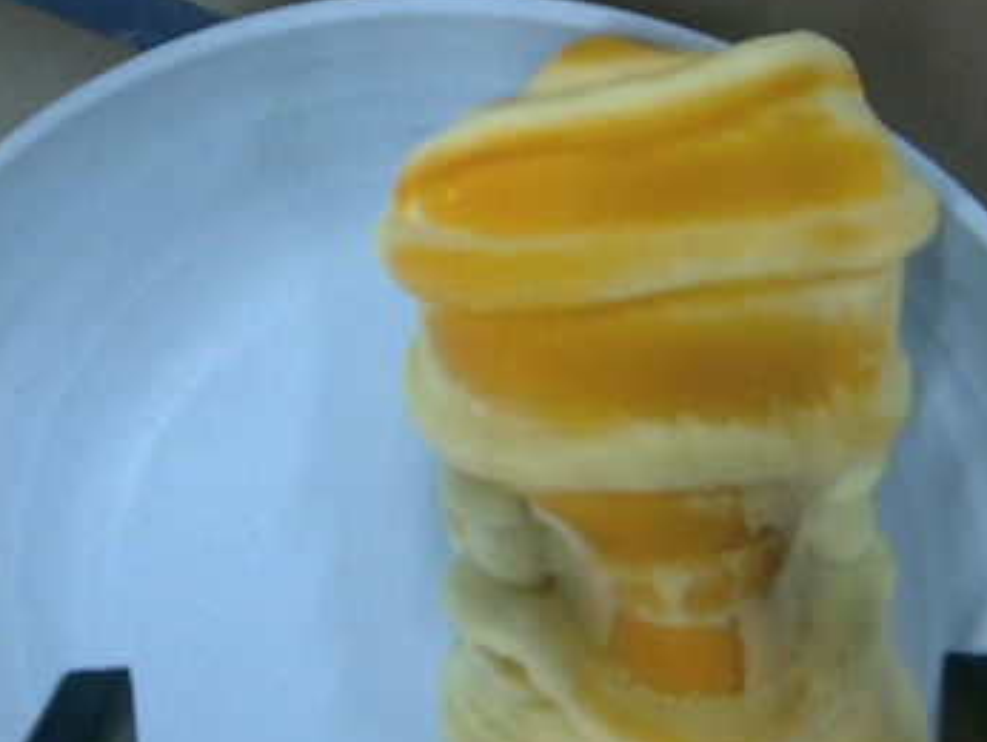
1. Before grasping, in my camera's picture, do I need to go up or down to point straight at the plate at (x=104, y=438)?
up
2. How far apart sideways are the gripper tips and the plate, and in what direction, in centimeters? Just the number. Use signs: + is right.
-6.4
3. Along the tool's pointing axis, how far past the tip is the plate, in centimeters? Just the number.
5.0
